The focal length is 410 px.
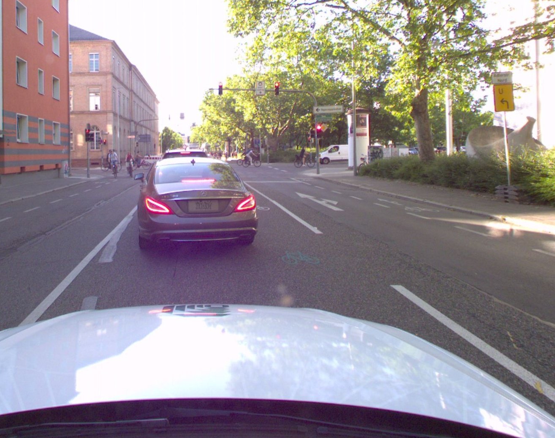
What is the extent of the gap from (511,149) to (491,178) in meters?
1.87

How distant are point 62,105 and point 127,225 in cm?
1952

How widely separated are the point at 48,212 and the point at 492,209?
1121 centimetres

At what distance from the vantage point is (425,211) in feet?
37.6

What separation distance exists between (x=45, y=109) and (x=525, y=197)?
2149 cm

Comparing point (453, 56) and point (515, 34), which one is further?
point (453, 56)

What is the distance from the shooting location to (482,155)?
13.9 meters

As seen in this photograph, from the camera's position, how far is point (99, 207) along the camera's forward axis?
11138 mm

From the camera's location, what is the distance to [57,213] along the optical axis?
9988mm

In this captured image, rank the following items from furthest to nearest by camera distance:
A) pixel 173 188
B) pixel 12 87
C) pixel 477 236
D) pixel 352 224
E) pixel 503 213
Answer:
pixel 12 87 → pixel 503 213 → pixel 352 224 → pixel 477 236 → pixel 173 188

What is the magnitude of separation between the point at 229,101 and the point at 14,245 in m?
60.3

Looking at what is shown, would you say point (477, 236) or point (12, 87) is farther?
point (12, 87)

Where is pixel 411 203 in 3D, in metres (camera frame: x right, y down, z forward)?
(3.67, -0.52, 13.09)

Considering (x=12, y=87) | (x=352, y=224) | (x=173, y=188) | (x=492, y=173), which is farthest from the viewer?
(x=12, y=87)

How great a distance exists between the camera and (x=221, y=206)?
19.3ft

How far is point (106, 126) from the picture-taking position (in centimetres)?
4070

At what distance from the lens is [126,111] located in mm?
49678

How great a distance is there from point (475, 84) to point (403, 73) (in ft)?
12.8

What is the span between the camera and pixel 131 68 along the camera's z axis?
5149 centimetres

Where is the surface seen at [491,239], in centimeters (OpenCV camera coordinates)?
(347, 25, 809)

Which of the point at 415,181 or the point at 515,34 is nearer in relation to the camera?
the point at 515,34

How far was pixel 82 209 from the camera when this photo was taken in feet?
35.4

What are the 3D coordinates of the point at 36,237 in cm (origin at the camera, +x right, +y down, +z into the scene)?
(-462, 41, 728)
